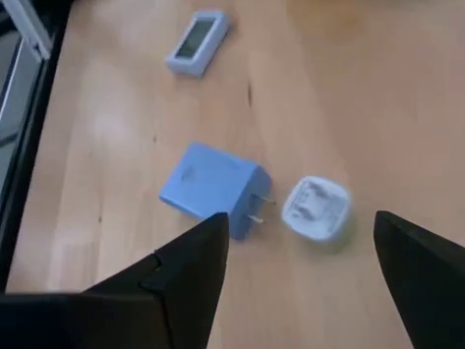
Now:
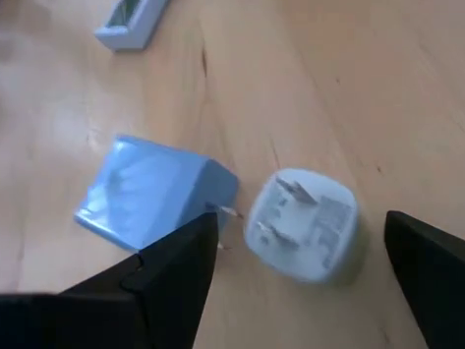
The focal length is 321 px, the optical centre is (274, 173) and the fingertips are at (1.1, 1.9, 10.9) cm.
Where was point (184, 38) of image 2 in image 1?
[233, 73]
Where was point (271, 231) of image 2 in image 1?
[299, 211]
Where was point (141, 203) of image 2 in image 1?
[207, 189]
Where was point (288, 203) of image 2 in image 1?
[310, 195]
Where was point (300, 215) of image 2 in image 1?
[317, 203]
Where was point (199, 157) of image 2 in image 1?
[250, 164]
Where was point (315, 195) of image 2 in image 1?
[328, 193]
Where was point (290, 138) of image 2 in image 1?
[310, 155]
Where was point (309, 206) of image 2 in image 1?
[323, 199]
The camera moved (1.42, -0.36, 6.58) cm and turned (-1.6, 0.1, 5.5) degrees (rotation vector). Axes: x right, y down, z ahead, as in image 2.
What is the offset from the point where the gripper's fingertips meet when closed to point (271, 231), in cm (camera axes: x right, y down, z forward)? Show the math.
In image 1: (299, 211)
Lens distortion: small
With the camera's turn undone = (299, 211) rotated by (1.6, -0.1, -5.5) degrees = (301, 199)
Parallax in y = 199 − 231 = -32 px
Pixels from centre = 199 − 173 = 26 px
Depth = (focal length × move down − pixels from centre × move ahead) ÷ parallax = (321 × (-0.36) − 26 × 6.58) ÷ (-32) = (-115.56 − 171.08) ÷ (-32) = -286.64 ÷ (-32) = 9.0 cm
Right of the camera = (x − centre x) × depth ÷ focal length = (271 − 274) × 9.0 ÷ 321 = -0.1 cm
Down from the camera = (y − centre y) × depth ÷ focal length = (231 − 173) × 9.0 ÷ 321 = 1.6 cm
From the fingertips = (right, down, depth) − fingertips = (-0.1, 1.6, 9.0) − (1.1, 1.9, 10.9) = (-1.2, -0.3, -1.9) cm
Between the fingers? yes
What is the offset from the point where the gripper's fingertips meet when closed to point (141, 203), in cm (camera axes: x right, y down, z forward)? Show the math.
In image 1: (207, 189)
Lens distortion: small
With the camera's turn undone = (207, 189) rotated by (1.6, -0.1, -5.5) degrees = (208, 186)
Parallax in x = 208 − 141 = 67 px
Pixels from centre = 208 − 274 = -66 px
Depth = (focal length × move right − pixels from centre × move ahead) ÷ parallax = (321 × 1.42 − (-66) × 6.58) ÷ 67 = (455.82 − (-434.28)) ÷ 67 = 890.1 ÷ 67 = 13.3 cm
Right of the camera = (x − centre x) × depth ÷ focal length = (141 − 274) × 13.3 ÷ 321 = -5.5 cm
Down from the camera = (y − centre y) × depth ÷ focal length = (203 − 173) × 13.3 ÷ 321 = 1.2 cm
From the fingertips = (right, down, depth) − fingertips = (-5.5, 1.2, 13.3) − (1.1, 1.9, 10.9) = (-6.6, -0.7, 2.4) cm
Between the fingers? no
